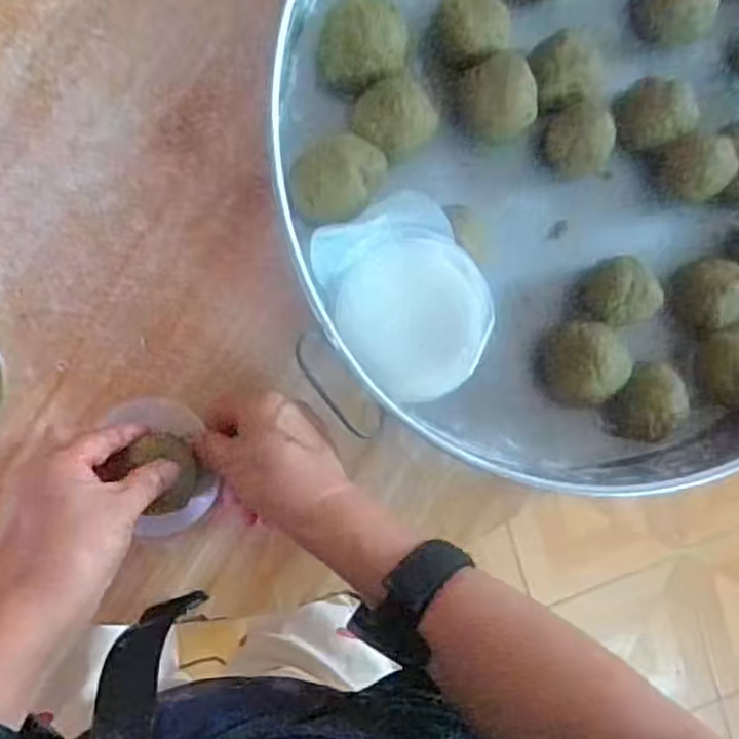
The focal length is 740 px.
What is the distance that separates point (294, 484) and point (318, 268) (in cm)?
15.2

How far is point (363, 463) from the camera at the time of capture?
0.51 m

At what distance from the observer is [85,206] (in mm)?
471

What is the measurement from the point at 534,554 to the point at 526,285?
966 mm

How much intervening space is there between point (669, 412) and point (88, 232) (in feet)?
1.31

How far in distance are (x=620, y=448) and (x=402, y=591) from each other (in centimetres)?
24.2

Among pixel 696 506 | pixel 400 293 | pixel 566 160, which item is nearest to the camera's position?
pixel 400 293

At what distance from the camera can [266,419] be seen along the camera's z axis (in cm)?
42.5

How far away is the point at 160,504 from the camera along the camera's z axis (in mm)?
435

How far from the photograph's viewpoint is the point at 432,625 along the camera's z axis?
1.161 ft

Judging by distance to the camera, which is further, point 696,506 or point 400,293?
point 696,506

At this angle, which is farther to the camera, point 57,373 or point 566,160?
point 566,160

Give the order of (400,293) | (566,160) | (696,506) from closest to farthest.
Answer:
1. (400,293)
2. (566,160)
3. (696,506)

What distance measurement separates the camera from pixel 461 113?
514 mm

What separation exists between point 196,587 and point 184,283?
7.85 inches

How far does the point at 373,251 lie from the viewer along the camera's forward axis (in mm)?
465

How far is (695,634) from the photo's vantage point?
4.890 feet

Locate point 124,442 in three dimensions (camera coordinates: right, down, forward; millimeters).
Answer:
(-146, 45, 430)

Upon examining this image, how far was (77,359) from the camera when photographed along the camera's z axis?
46.5 centimetres

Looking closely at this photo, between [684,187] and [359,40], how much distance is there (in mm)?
237

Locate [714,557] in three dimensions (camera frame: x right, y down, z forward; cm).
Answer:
(69.5, 38.8, 151.0)

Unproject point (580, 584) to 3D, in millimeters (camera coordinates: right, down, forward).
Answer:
(406, 422, 1427)

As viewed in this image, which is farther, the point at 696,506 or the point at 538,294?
the point at 696,506
